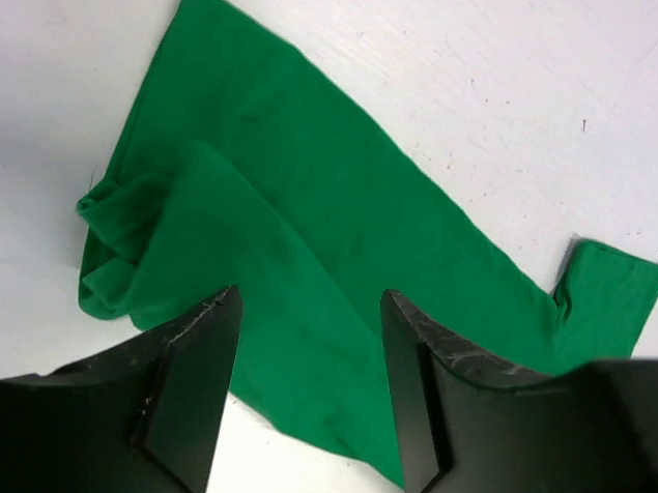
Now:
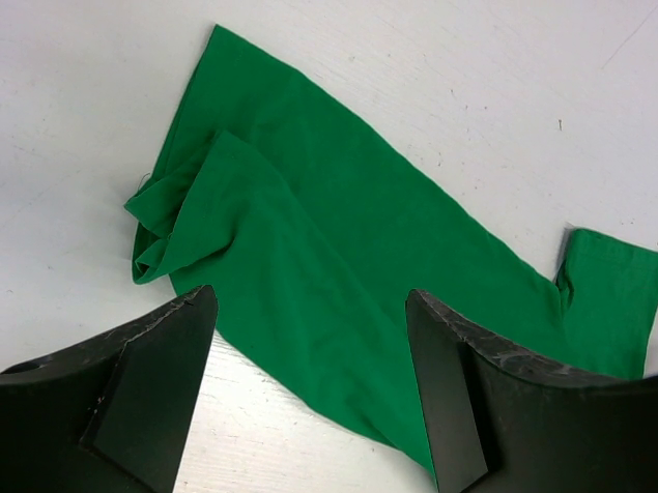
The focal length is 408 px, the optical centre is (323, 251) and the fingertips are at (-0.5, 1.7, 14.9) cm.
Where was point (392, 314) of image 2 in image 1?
[376, 330]
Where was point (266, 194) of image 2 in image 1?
[246, 210]
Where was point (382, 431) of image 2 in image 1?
[358, 452]
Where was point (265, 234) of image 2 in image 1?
[244, 249]
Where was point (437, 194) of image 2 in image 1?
[442, 201]
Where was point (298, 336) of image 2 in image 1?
[275, 360]
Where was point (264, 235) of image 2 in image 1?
[242, 251]
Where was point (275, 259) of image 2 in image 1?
[254, 278]
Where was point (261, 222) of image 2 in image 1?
[240, 240]
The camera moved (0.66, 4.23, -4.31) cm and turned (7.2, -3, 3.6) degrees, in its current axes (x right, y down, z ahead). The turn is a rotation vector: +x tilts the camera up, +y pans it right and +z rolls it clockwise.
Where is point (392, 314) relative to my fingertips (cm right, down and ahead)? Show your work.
Same point in image 1: (376, 330)
Lens distortion: small
Corrected for the turn = (376, 330) rotated by (-7.2, 3, -3.6) degrees = (407, 381)
Shift in y = 381 - 314 = 67 px
Pixels from centre = 381 - 251 = 130 px
Depth = (focal length * move down - pixels from centre * move ahead) / shift = (408 * 4.23 - 130 * (-4.31)) / 67 = (1725.84 - (-560.3)) / 67 = 2286.14 / 67 = 34.1 cm
Right of the camera = (x - centre x) * depth / focal length = (392 - 323) * 34.1 / 408 = 5.8 cm
Down from the camera = (y - centre y) * depth / focal length = (314 - 251) * 34.1 / 408 = 5.3 cm
From the fingertips = (right, down, depth) - fingertips = (5.8, 5.3, 34.1) - (-0.5, 1.7, 14.9) = (6.3, 3.6, 19.2) cm
If I closed now, would that point be between the fingertips? no
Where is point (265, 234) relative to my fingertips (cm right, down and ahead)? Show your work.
Same point in image 1: (244, 249)
Lens distortion: small
Corrected for the turn = (244, 249) rotated by (-7.2, 3, -3.6) degrees = (267, 305)
Shift in y = 305 - 234 = 71 px
Pixels from centre = 305 - 251 = 54 px
Depth = (focal length * move down - pixels from centre * move ahead) / shift = (408 * 4.23 - 54 * (-4.31)) / 71 = (1725.84 - (-232.74)) / 71 = 1958.58 / 71 = 27.6 cm
Right of the camera = (x - centre x) * depth / focal length = (265 - 323) * 27.6 / 408 = -3.9 cm
Down from the camera = (y - centre y) * depth / focal length = (234 - 251) * 27.6 / 408 = -1.2 cm
From the fingertips = (right, down, depth) - fingertips = (-3.9, -1.2, 27.6) - (-0.5, 1.7, 14.9) = (-3.4, -2.9, 12.7) cm
If I closed now, would that point be between the fingertips? no
